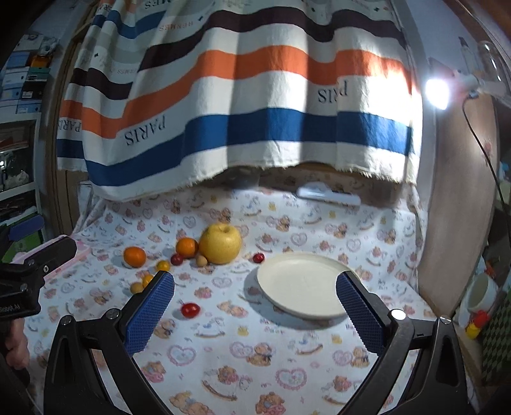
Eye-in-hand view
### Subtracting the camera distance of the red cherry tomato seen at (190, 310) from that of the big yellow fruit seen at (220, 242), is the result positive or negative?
Positive

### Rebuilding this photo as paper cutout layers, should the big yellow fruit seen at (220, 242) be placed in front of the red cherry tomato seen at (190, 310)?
No

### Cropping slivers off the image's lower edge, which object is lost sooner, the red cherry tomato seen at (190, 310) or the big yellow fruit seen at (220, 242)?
The red cherry tomato

